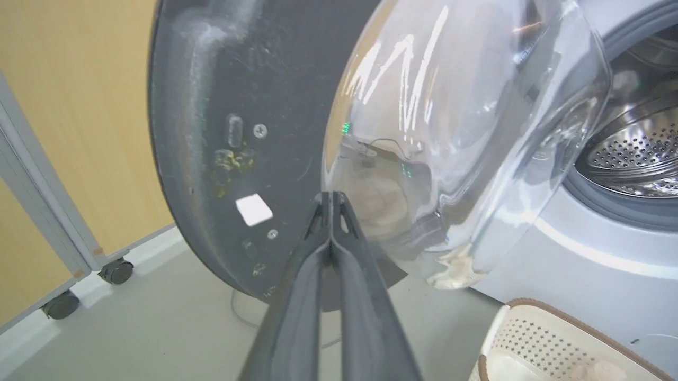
In terms of distance to the camera, which is greater: the spot at <507, 314> or the spot at <222, 343>?
the spot at <222, 343>

Give the depth of the spot at <561, 250> relative to the camera.
0.468 m

What is the Euclidean distance between the spot at <561, 250> and the spot at <222, 343>?
0.703 m

Does the spot at <145, 362> appear closer to the camera than the spot at <99, 318> in this picture? Reply YES or NO.
YES

Depth to the spot at <483, 293>, please.
0.613 m

How far away from the viewer does the spot at <141, 329> sit?
0.569 m

what is distance between the spot at <145, 362> and the spot at <99, 318>
0.207 m

